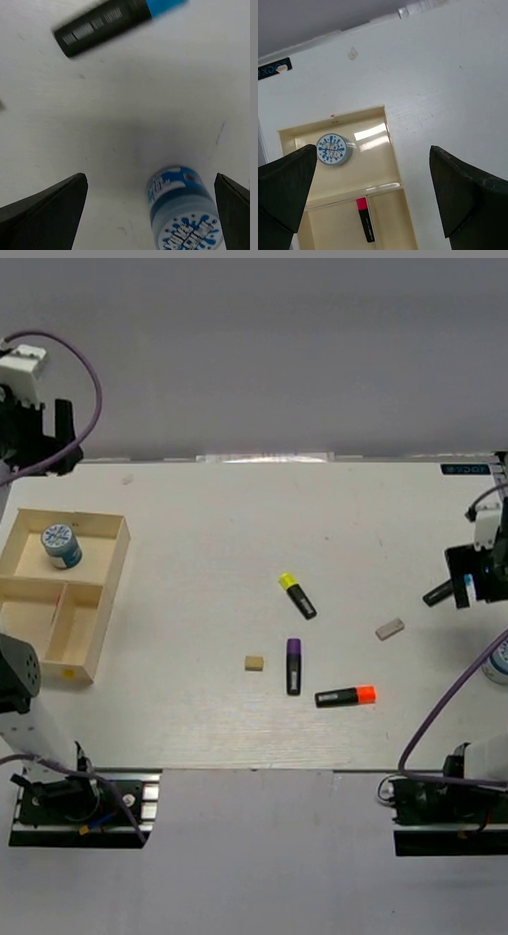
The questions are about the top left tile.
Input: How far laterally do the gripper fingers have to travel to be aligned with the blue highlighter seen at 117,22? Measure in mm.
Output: left: 26 mm
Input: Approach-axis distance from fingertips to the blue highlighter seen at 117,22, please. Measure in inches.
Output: 4.1 in
